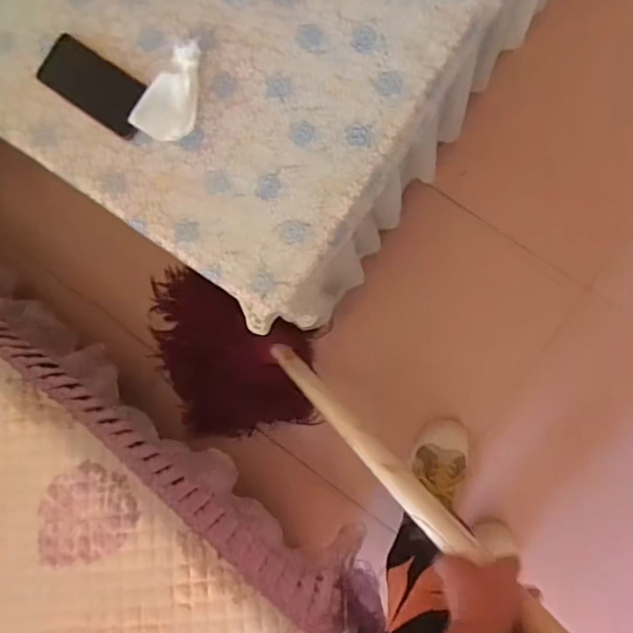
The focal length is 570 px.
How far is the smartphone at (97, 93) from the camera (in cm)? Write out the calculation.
Opposite edges: (40, 65), (137, 130)
Real size across the view ≈ 15.8 cm
Apparent size = √((137 - 40)² + (130 - 65)²) = 117 px
Distance = focal length × real size / apparent size = 570 × 15.8 / 117 = 77.0 cm
